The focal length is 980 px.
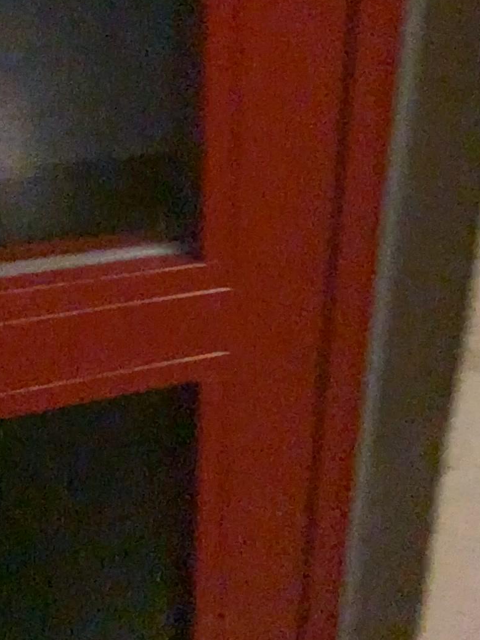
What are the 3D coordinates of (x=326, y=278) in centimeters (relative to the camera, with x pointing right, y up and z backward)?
(6, 3, -68)

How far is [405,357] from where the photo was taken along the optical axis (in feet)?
2.33

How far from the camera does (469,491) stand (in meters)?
0.73

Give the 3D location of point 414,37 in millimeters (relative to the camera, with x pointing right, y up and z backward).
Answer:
(110, 178, -605)

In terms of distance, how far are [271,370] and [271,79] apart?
0.21 meters

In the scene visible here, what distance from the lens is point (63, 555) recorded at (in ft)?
6.38

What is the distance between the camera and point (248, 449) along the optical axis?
73cm

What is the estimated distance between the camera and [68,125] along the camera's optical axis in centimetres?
338

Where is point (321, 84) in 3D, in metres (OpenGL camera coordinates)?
(0.05, 0.15, -0.60)

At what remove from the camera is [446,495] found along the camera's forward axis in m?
0.72

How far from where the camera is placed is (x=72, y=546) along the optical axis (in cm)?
197

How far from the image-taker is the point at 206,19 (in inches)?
22.9

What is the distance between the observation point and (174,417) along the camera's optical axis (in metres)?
2.21
